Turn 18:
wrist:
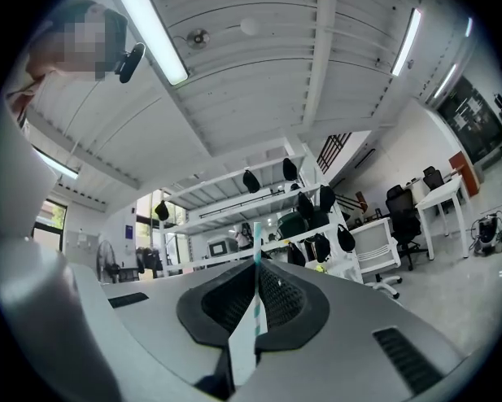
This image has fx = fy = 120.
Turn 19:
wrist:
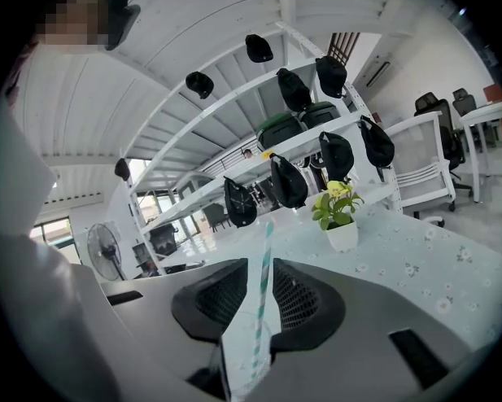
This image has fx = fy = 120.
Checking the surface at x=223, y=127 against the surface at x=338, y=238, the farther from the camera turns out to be the surface at x=223, y=127.
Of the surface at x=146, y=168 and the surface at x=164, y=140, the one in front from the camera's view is the surface at x=146, y=168.
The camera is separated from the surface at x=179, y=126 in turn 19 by 109 cm.
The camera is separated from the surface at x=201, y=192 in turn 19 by 72 cm.
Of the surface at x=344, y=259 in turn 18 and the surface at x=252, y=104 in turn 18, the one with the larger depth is the surface at x=252, y=104 in turn 18.
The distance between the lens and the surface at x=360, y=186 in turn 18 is 375 cm.
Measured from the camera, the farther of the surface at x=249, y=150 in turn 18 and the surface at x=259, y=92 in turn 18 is the surface at x=249, y=150 in turn 18.
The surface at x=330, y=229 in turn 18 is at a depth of 102 cm.
